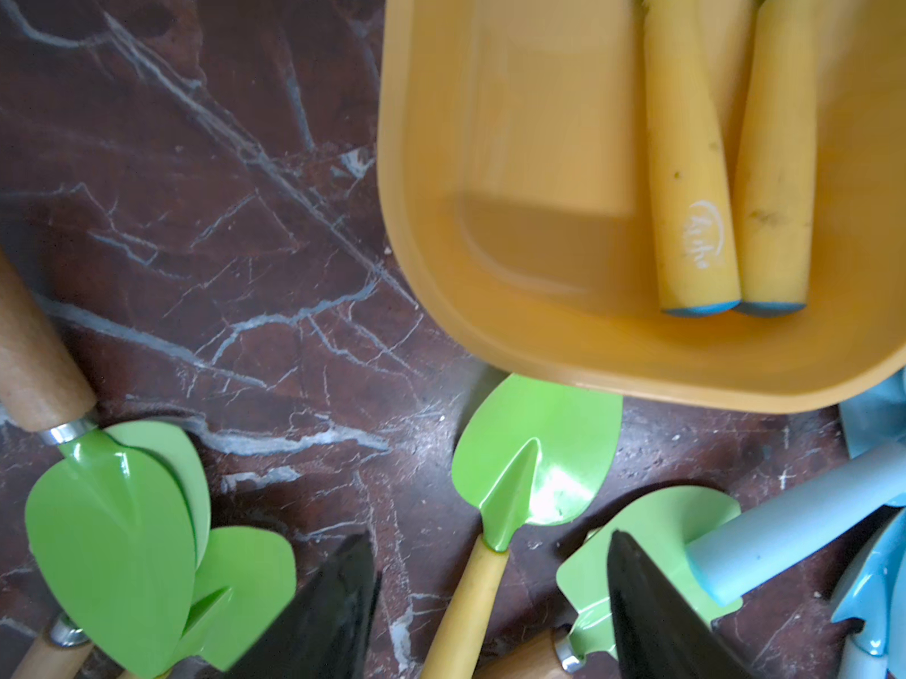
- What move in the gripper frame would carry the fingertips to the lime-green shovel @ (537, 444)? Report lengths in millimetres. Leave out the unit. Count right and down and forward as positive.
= [22, 31, 72]
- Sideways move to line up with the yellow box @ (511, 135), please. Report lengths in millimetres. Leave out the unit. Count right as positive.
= 9
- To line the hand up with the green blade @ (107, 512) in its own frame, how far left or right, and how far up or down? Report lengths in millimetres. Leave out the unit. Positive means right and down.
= [-174, 57]
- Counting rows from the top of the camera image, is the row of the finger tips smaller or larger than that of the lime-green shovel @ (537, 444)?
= larger
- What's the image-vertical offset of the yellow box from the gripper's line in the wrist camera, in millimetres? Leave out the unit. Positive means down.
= -87
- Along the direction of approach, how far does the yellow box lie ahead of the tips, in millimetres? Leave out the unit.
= 101
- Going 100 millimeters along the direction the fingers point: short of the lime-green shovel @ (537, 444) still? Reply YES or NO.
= NO
